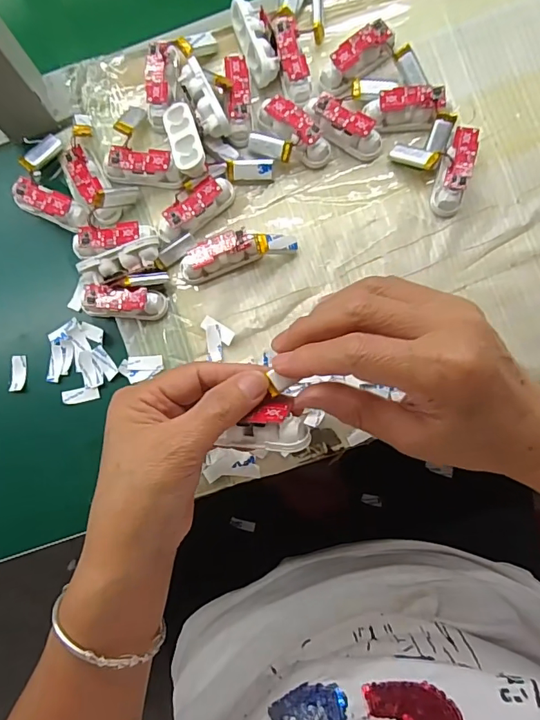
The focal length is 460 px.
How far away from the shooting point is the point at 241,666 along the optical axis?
14.20 inches

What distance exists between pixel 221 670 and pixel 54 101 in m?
0.478

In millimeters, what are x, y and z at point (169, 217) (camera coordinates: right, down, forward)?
(-71, -100, 331)

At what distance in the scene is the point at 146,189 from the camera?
13.89 inches

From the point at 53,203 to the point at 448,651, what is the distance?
40.9 centimetres

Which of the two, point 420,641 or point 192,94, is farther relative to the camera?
point 192,94

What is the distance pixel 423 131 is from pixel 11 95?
0.291 metres

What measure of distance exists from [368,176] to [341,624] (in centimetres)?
33.2

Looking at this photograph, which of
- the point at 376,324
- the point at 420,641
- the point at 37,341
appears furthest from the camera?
the point at 37,341

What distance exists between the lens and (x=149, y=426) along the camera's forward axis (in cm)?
23.2

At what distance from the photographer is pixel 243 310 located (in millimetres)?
336

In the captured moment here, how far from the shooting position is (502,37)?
1.181ft

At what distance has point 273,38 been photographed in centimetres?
34.9

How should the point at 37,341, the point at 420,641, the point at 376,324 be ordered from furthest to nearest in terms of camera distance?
the point at 37,341 → the point at 420,641 → the point at 376,324

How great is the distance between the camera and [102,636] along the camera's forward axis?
22.6cm

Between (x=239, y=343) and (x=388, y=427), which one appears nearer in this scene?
(x=388, y=427)

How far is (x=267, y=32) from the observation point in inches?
13.88

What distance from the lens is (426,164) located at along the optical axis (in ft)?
1.088

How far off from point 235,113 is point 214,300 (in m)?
0.133

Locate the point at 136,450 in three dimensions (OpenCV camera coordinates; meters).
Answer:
(-0.067, 0.046, 0.226)

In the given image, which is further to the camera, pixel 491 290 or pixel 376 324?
pixel 491 290

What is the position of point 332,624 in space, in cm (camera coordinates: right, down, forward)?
(4.8, 20.2, 34.1)

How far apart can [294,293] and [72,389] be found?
0.578 ft
